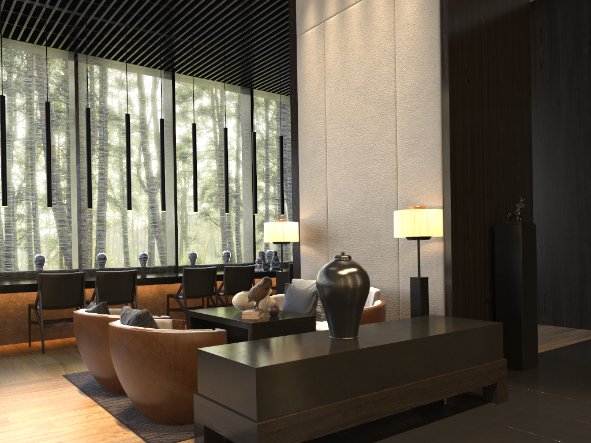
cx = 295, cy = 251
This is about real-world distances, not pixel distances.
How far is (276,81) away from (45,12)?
383 cm

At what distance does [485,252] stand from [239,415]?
2.84 metres

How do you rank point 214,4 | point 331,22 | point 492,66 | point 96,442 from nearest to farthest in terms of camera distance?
point 96,442 → point 492,66 → point 331,22 → point 214,4

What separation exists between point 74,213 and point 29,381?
3911 millimetres

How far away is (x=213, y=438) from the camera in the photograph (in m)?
2.64

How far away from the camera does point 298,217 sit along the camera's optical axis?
5706 millimetres

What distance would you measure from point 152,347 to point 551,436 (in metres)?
2.23

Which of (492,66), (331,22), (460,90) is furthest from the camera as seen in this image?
(331,22)

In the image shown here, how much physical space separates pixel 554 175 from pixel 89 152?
5.84 metres

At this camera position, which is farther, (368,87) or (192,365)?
(368,87)

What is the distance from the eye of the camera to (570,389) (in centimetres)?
361

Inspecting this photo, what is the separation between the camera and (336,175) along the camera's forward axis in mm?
5184

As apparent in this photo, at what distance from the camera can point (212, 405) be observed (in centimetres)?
253

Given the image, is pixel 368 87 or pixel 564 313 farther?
pixel 564 313

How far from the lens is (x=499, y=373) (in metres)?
3.33

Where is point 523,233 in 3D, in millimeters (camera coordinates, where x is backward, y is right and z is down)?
(-4170, 1863, -150)

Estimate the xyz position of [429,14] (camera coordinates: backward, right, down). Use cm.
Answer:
(-422, 111, -197)

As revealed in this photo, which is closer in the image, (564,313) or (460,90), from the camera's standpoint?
(460,90)

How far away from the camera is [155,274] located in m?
7.43

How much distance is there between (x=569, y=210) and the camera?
6.27 meters

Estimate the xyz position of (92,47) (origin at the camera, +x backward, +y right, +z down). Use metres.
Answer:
(-7.33, -2.92, -2.94)

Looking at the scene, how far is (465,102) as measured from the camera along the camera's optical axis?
165 inches

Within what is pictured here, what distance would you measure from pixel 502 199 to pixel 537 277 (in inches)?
102
